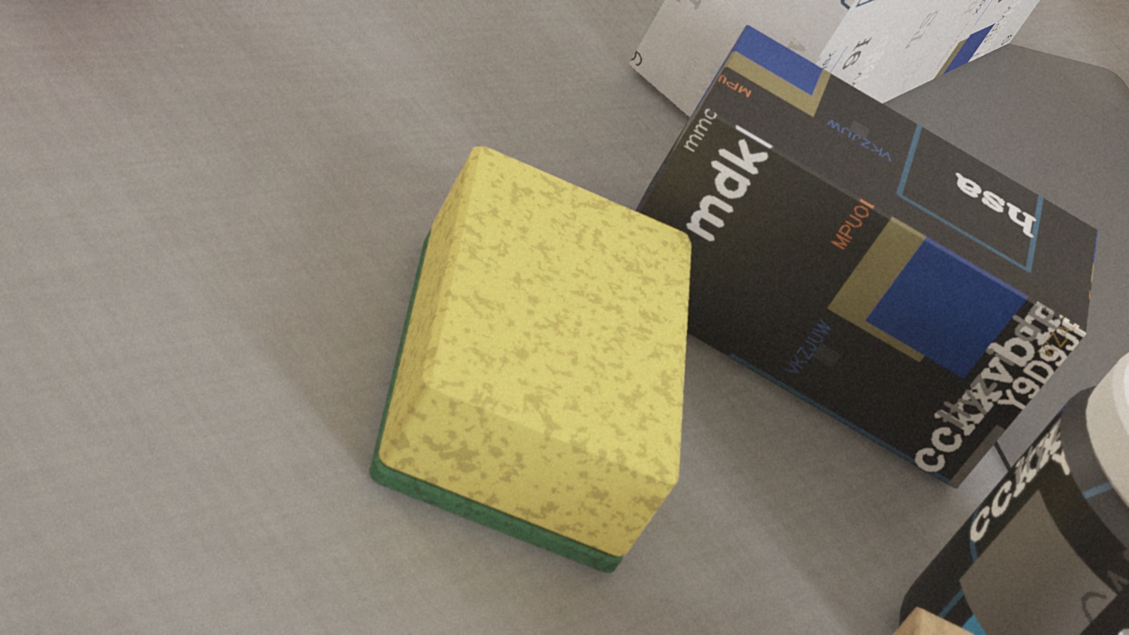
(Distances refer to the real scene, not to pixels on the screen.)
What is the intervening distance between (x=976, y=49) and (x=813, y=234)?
28.5 centimetres

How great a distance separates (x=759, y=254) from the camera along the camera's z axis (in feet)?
1.887

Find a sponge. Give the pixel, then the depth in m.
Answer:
[540,364], 0.495 m

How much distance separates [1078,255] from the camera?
58.9cm

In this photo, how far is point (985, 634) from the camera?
1.644ft

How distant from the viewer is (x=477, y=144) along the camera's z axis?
24.60 inches

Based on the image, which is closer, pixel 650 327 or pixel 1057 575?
pixel 1057 575

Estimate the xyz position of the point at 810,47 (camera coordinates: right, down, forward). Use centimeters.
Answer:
(8.2, -9.0, 65.5)

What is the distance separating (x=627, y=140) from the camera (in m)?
0.666

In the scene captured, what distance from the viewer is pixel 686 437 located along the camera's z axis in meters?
0.563

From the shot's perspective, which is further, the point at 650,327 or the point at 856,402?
the point at 856,402

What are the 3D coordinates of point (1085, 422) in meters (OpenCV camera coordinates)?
(0.130, 0.026, 0.491)

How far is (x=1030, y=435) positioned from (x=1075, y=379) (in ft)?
0.158

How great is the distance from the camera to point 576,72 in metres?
0.684

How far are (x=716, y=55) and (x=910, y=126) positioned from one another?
0.317 ft

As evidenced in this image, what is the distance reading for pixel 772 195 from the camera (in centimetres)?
56.4

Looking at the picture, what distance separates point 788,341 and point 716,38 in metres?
0.135

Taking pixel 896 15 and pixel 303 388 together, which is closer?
pixel 303 388
